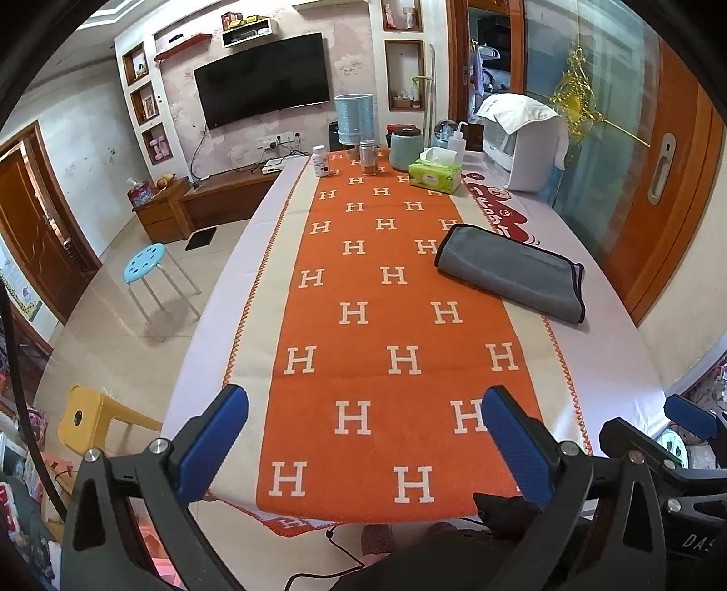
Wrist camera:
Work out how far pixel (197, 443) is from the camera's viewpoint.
6.9 centimetres

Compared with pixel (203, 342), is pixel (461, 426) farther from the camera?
No

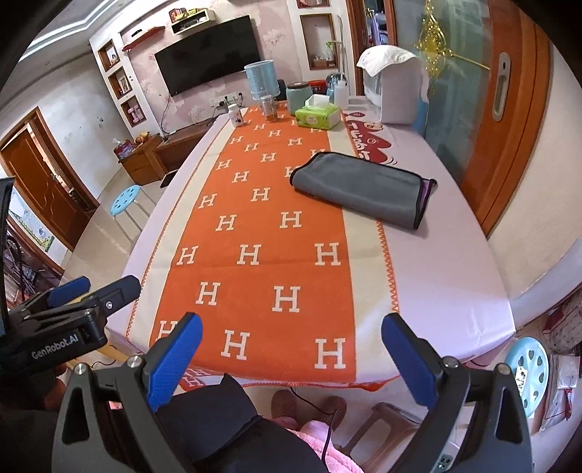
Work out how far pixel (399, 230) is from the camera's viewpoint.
39.9 centimetres

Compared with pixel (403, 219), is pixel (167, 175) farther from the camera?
Yes

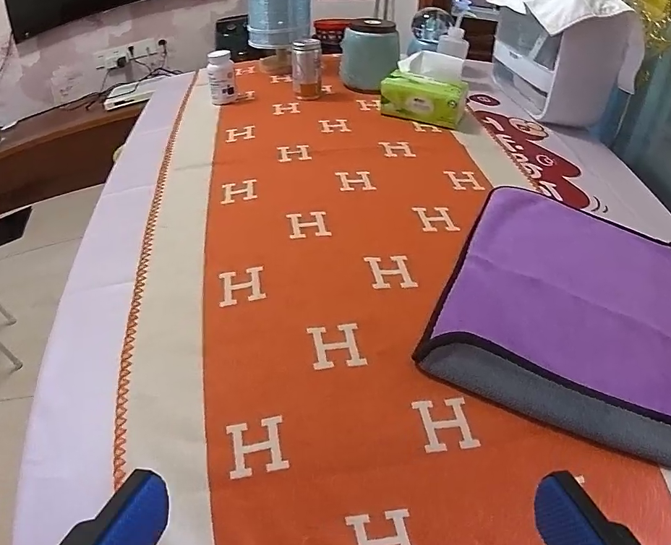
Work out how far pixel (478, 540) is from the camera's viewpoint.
26.1 centimetres

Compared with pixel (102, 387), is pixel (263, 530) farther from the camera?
No

